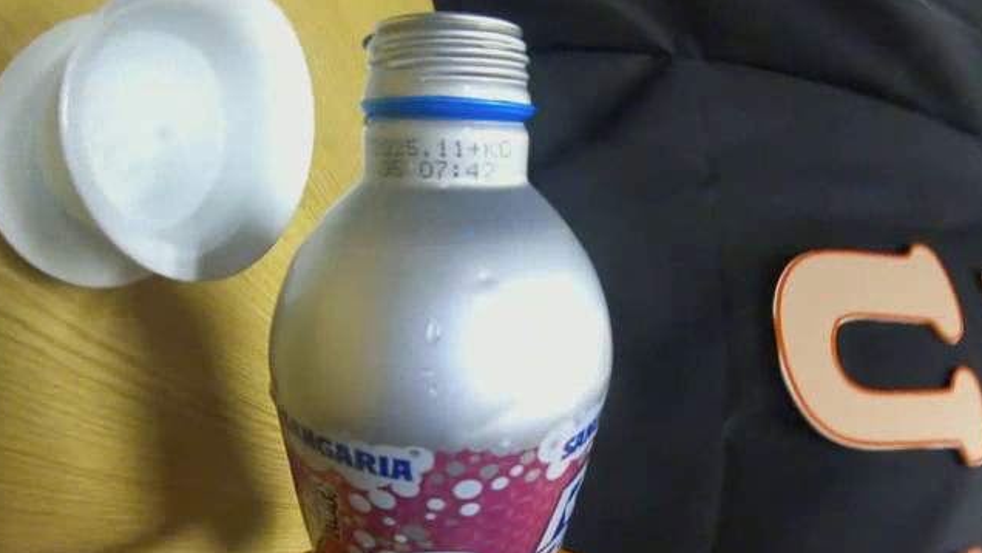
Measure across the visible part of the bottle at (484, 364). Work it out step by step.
True size ≈ 5.9 cm
Edge pixels: (277, 305), (605, 399)
Apparent size = √((605 − 277)² + (399 − 305)²) = 341 px
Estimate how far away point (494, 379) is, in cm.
7.1
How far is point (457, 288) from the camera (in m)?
0.07
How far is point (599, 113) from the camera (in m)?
0.66
